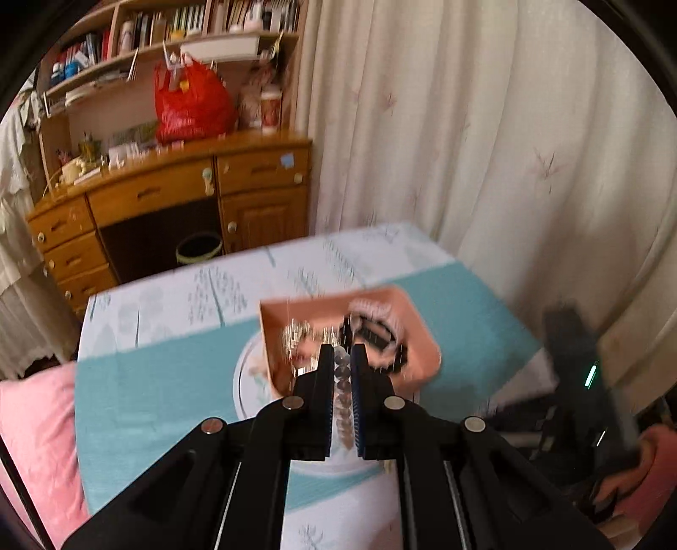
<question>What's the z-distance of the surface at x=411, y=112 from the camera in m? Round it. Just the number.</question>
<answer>0.48</answer>
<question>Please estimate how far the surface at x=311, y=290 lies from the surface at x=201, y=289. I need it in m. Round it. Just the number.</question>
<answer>0.16</answer>
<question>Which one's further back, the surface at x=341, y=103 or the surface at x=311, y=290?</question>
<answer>surface at x=341, y=103</answer>
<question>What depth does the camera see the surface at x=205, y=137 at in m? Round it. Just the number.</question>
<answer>0.78</answer>
